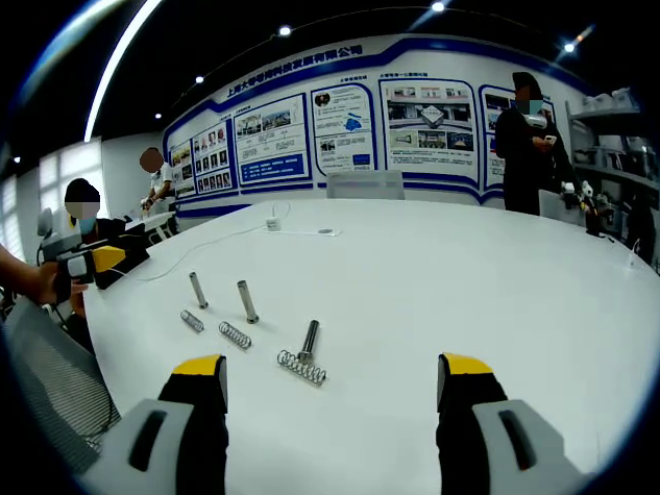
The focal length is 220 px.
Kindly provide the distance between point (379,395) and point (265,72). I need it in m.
3.2
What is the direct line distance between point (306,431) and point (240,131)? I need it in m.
3.2
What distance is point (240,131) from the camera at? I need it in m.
2.6
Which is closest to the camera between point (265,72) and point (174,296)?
point (174,296)
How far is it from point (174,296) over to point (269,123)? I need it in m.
2.7
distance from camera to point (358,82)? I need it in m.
1.8
